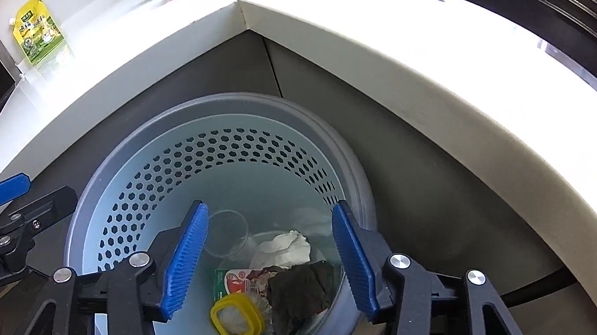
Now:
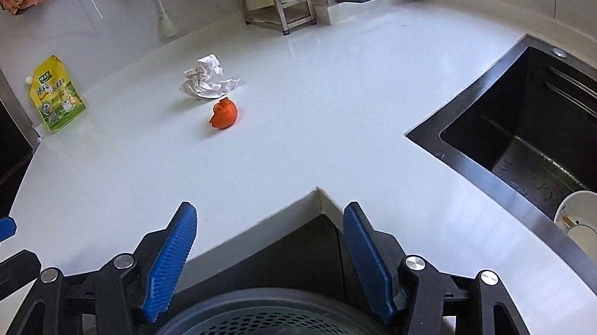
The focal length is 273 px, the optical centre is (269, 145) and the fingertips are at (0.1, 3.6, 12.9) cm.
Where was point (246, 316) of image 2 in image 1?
[200, 136]
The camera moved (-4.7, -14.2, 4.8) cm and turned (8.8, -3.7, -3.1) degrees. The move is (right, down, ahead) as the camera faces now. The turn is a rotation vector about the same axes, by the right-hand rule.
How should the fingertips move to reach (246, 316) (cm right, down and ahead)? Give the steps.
Match in image 1: (200, 136)
Lens distortion: too large to triangulate
Depth by eye: about 24.0 cm
Right of the camera: about -2.4 cm
Down from the camera: about 17.6 cm
From the fingertips = (right, down, depth) - fingertips = (-2.4, 17.6, 24.0) - (0.1, 3.6, 12.9) = (-2.5, 14.0, 11.1) cm
Is that point where the fingertips would close? no
